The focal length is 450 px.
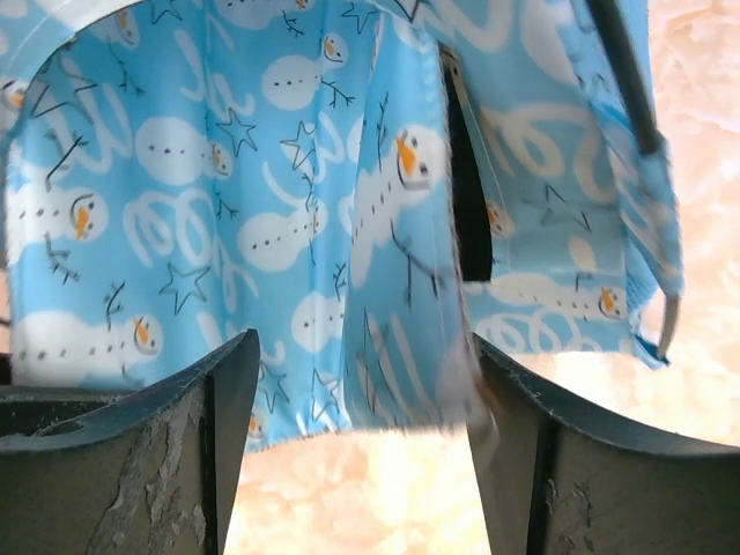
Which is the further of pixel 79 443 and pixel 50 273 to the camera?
pixel 50 273

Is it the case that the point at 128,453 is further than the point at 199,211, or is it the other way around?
the point at 199,211

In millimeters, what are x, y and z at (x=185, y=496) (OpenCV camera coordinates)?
(-36, 42, 87)

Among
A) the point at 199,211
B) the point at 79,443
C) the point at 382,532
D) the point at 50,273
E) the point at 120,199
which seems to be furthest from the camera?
the point at 382,532

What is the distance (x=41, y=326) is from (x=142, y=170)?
0.080m

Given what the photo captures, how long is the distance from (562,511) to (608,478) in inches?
0.70

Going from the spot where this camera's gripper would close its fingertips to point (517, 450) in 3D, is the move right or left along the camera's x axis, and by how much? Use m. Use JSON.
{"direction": "right", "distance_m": 0.034}

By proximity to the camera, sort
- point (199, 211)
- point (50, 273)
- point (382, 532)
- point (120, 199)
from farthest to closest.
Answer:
point (382, 532) > point (199, 211) > point (120, 199) > point (50, 273)

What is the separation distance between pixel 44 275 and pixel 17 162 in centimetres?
4.3

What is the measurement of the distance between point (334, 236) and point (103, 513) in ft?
0.636

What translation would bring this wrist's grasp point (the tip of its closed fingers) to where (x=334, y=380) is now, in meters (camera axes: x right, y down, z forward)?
(-0.015, 0.032, 0.087)

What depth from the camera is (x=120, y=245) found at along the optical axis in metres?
0.195

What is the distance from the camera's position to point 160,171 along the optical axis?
0.215m

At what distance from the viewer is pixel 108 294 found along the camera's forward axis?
190 millimetres

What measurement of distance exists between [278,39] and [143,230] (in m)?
0.134

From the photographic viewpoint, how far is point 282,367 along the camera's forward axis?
0.792ft

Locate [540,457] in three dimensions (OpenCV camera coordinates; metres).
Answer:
(0.031, 0.032, 0.081)

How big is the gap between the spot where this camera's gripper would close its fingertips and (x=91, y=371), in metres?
0.116

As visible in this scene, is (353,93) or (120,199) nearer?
(120,199)

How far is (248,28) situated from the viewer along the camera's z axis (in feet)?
0.837

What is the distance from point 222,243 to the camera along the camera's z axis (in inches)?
9.59

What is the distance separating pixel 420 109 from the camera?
10.4cm

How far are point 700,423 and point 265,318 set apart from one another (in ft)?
0.781

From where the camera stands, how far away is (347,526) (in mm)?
270

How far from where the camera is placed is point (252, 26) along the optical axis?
0.255 metres

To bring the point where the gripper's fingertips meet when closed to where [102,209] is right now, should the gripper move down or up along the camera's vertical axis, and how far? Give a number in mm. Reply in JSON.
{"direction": "up", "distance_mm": 50}

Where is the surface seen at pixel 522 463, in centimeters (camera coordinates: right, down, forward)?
(3.1, 3.6, 9.0)
